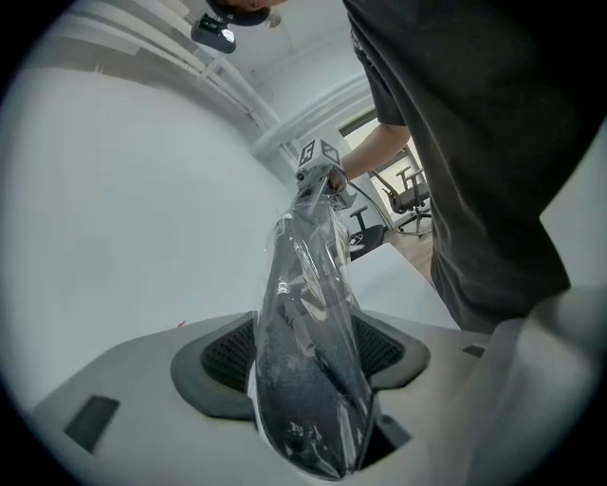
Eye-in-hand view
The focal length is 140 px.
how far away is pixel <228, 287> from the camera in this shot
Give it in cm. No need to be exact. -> 50 cm
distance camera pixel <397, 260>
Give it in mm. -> 449 mm
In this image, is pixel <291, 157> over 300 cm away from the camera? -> no
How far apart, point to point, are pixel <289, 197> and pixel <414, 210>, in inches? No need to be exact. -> 74 in
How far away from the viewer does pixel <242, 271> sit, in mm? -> 613 mm
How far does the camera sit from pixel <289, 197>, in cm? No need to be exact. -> 215 cm
